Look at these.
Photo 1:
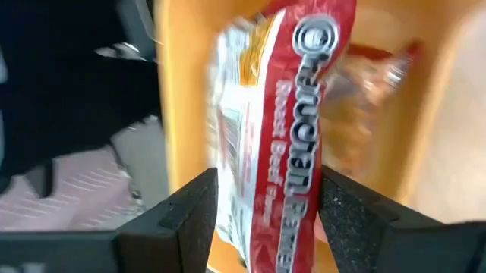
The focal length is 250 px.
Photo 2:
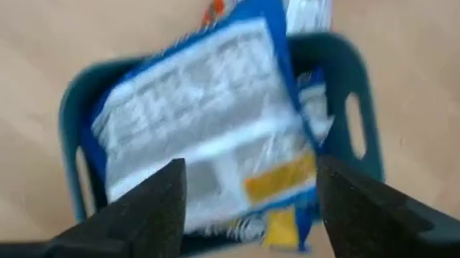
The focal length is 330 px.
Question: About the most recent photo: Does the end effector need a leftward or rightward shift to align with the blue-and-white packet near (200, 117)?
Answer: left

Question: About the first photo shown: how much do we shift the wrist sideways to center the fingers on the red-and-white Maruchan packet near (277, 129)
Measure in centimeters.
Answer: 0.2 centimeters right

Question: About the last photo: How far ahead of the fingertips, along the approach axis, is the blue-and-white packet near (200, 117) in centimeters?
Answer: 7.0 centimeters

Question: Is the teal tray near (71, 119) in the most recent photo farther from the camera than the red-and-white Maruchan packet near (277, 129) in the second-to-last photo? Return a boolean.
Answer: true

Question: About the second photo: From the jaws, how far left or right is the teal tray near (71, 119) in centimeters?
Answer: 9.9 centimeters left

